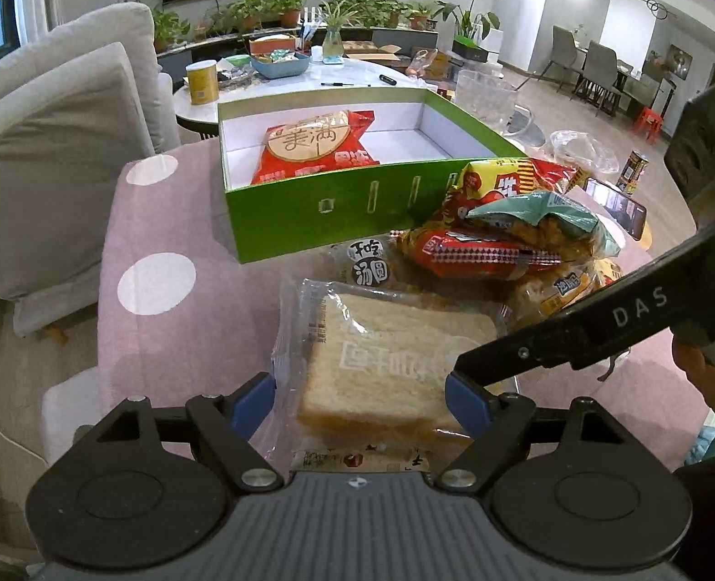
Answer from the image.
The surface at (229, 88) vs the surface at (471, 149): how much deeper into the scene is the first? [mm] About 482 millimetres.
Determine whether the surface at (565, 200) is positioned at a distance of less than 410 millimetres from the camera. Yes.
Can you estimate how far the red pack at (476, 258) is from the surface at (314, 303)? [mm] About 104 millimetres.
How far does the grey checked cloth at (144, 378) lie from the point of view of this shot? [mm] I don't see the grey checked cloth anywhere in the frame.
